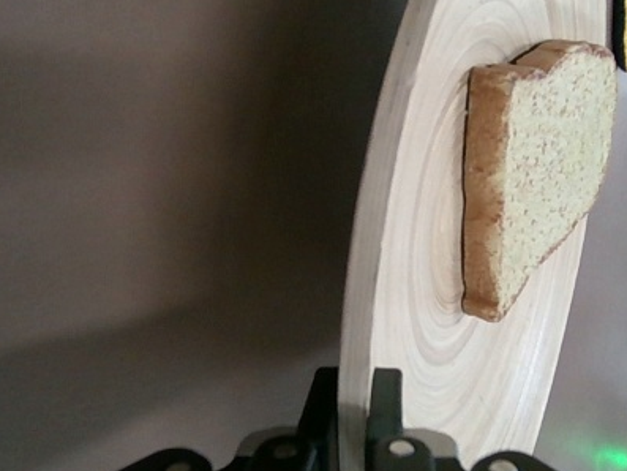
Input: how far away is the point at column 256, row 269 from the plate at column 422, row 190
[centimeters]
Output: 7.0
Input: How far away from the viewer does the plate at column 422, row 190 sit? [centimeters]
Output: 21.0
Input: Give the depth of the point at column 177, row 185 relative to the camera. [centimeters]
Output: 20.2
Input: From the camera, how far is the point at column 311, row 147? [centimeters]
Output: 24.7
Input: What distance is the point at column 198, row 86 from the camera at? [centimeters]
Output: 20.1
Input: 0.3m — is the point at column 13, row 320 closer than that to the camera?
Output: yes
